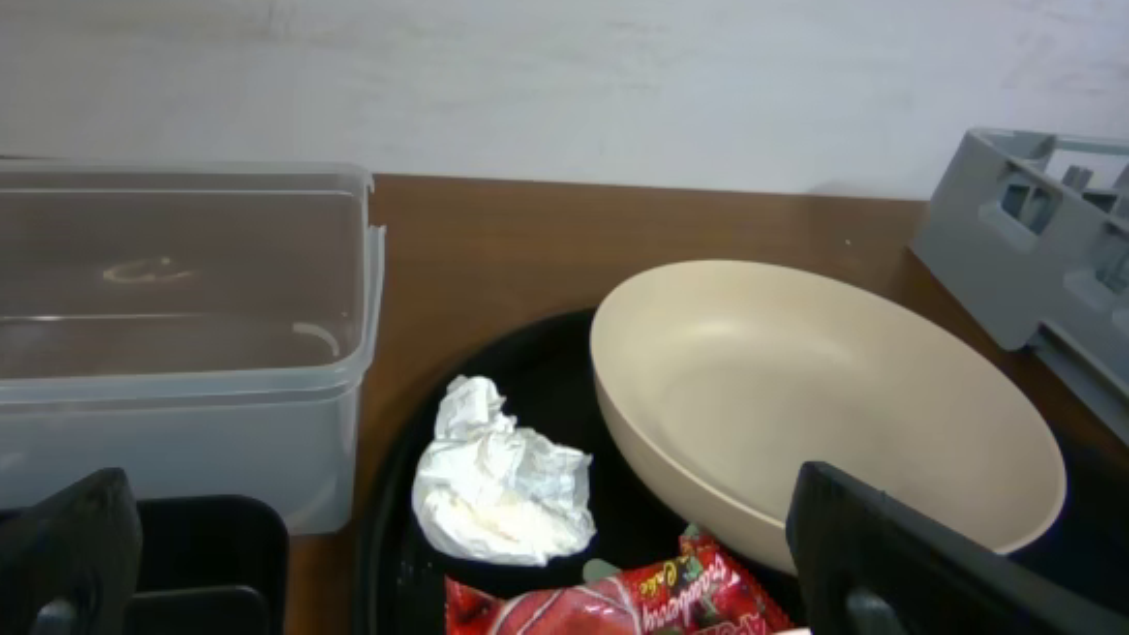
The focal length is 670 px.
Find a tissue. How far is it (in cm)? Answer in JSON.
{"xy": [501, 511], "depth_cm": 28.6}
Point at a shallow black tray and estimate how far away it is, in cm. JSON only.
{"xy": [534, 363], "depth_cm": 38.8}
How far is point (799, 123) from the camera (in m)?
0.616
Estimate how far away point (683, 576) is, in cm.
24.1
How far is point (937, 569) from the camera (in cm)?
6.6
